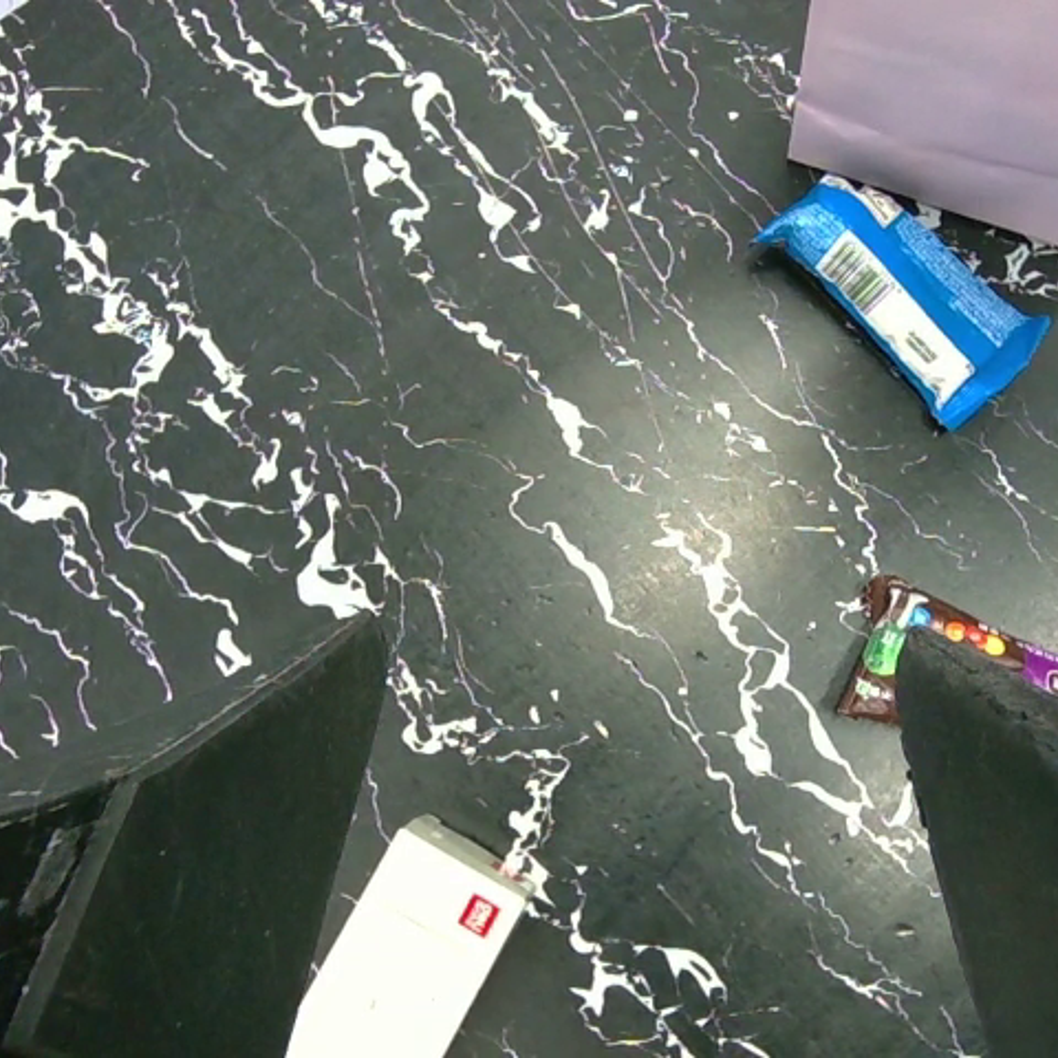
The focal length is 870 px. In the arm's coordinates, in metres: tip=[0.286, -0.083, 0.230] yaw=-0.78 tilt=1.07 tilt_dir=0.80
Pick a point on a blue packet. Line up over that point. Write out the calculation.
Blue packet: at (953, 336)
Going straight down, the gripper lands at: (648, 685)
Error right in the picture ≈ 0.128 m
Error up in the picture ≈ 0.145 m
Picture right, in the arm's axes = (cos(yaw), sin(yaw)) = (cos(-0.78), sin(-0.78)) = (0.711, -0.703)
Picture up, in the arm's axes = (-sin(yaw), cos(yaw)) = (0.703, 0.711)
Move = error right * picture right + error up * picture up = 0.128 * (0.711, -0.703) + 0.145 * (0.703, 0.711) = (0.193, 0.013) m
Target = tip + move = (0.286, -0.083) + (0.193, 0.013) = (0.479, -0.070) m
Distance to move = sqrt(0.193^2 + 0.013^2) = 0.193 m
Lined up before the move (within 0.02 m)? 0.193 >= 0.02, so no
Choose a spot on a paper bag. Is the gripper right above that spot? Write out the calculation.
Paper bag: at (1041, 120)
Going straight down, the gripper lands at: (648, 685)
Error right in the picture ≈ 0.146 m
Error up in the picture ≈ 0.205 m
Picture right, in the arm's axes = (cos(yaw), sin(yaw)) = (cos(-0.78), sin(-0.78)) = (0.711, -0.703)
Picture up, in the arm's axes = (-sin(yaw), cos(yaw)) = (0.703, 0.711)
Move = error right * picture right + error up * picture up = 0.146 * (0.711, -0.703) + 0.205 * (0.703, 0.711) = (0.248, 0.043) m
Target = tip + move = (0.286, -0.083) + (0.248, 0.043) = (0.534, -0.040) m
Distance to move = sqrt(0.248^2 + 0.043^2) = 0.252 m
Lined up (within 0.02 m)? 0.252 >= 0.02, so no
